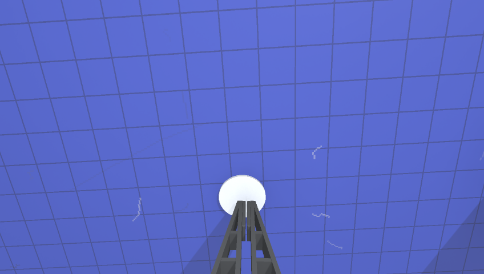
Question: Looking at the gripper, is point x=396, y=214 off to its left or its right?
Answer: Right.

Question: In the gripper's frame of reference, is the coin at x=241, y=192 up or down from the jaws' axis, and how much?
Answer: Up 0.7 centimeters.

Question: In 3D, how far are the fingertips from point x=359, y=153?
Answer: 6.2 centimeters.

